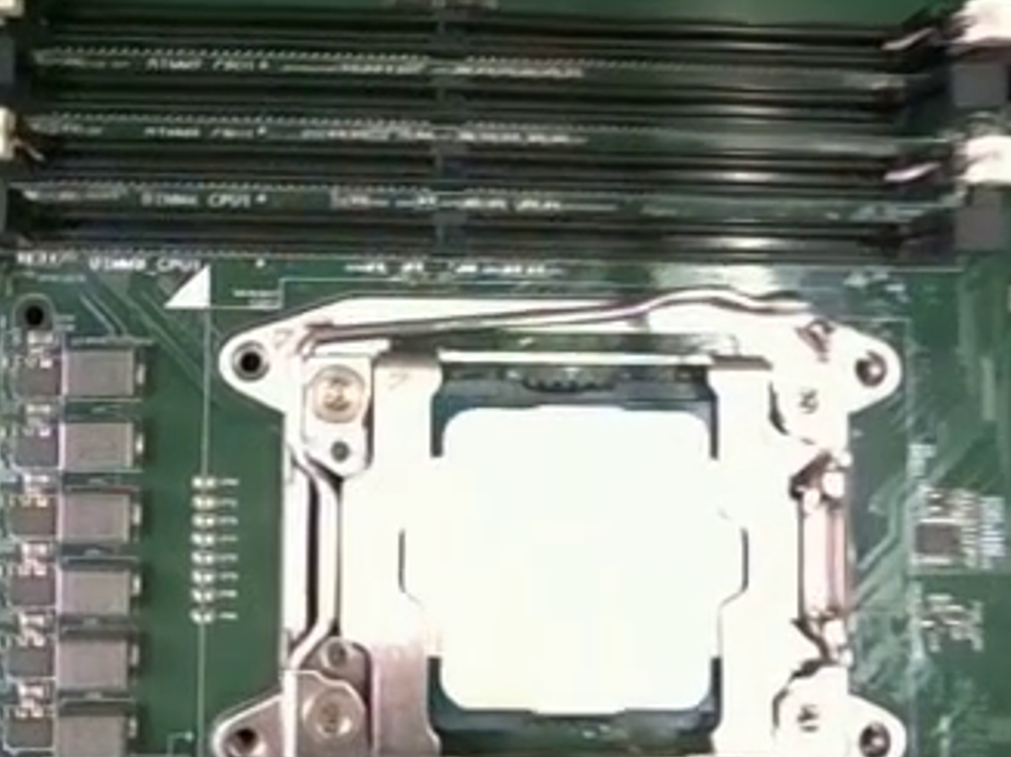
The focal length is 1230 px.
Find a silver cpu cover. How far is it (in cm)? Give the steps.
Location: (570, 508)
Opposite edges: (285, 557), (845, 548)
Apparent size = sqrt((845 - 285)^2 + (557 - 548)^2) = 560 px
Actual size: about 8.2 cm
Distance from the camera = focal length * actual size / apparent size = 1230 * 8.2 / 560 = 18.0 cm
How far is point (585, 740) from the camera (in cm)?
17.9
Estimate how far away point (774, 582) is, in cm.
17.7
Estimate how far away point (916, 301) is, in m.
0.188
